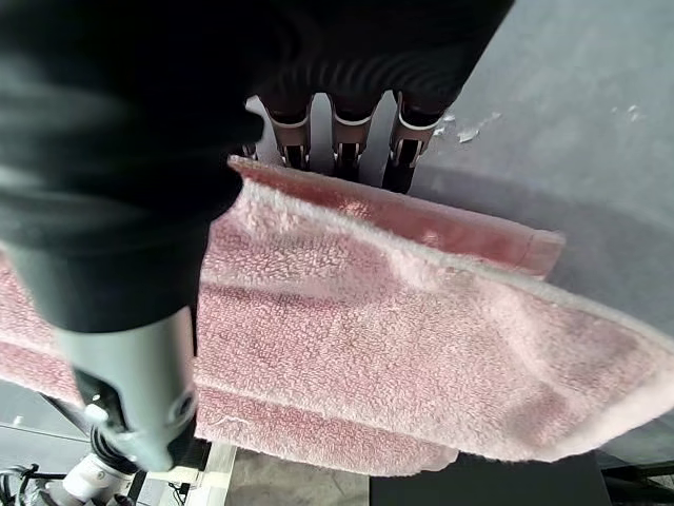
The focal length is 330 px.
What distance separates the surface at 648,356 from the camera? Round it.

Approx. 5in.

What distance separates the surface at 164,371 from the camera? Round it.

Approx. 3in.

What distance separates the surface at 427,389 from the camera? Round it.

Approx. 7in.

